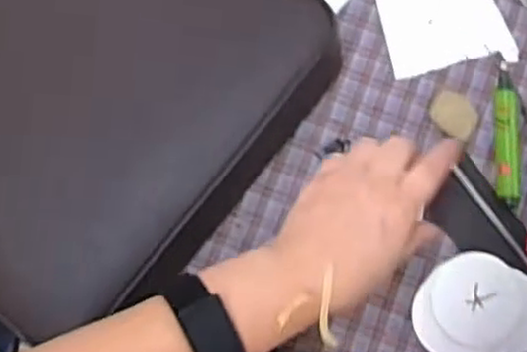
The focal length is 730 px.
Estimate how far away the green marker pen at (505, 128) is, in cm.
60.0
